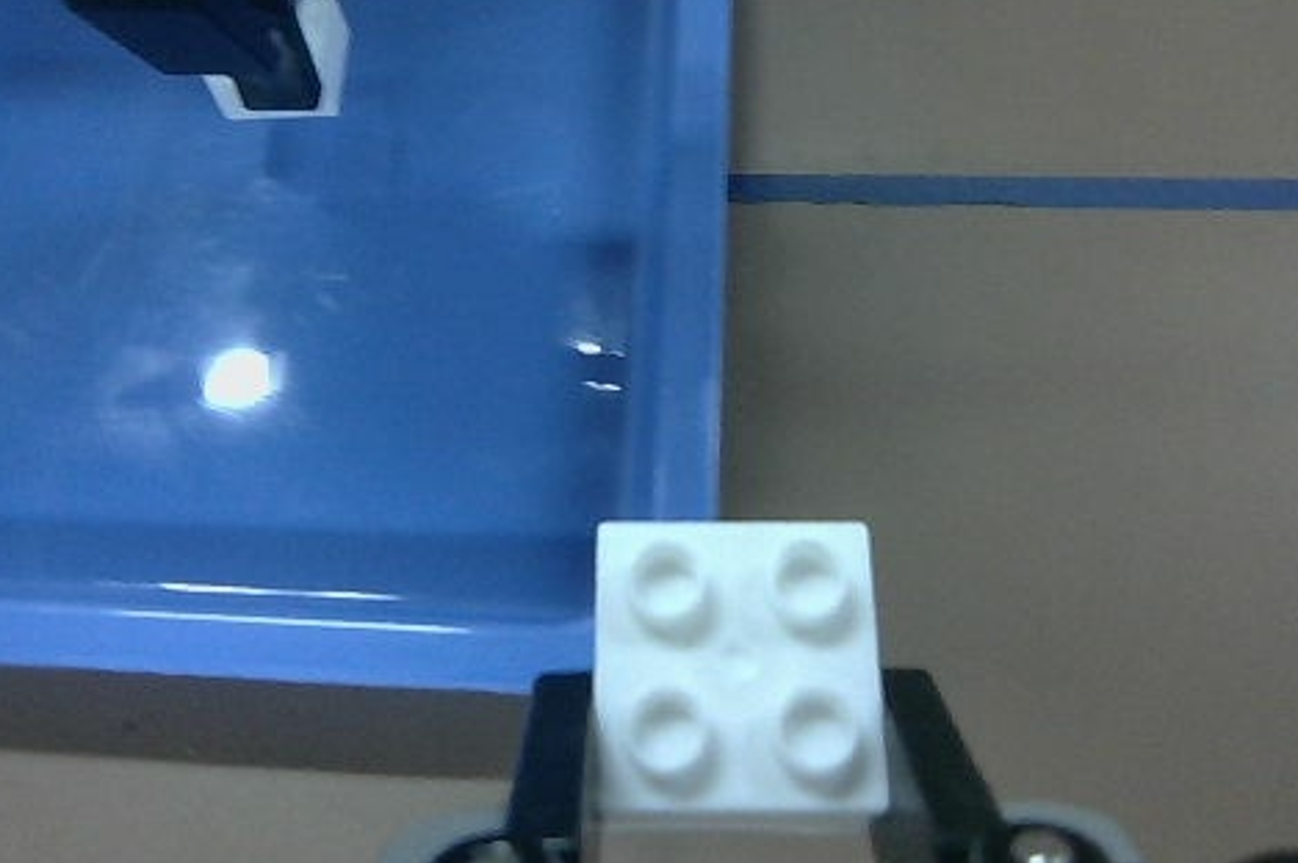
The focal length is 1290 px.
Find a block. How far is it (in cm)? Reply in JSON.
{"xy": [737, 681], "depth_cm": 14.4}
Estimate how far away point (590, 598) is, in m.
0.313
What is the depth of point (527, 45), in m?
0.396
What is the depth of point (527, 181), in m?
0.373
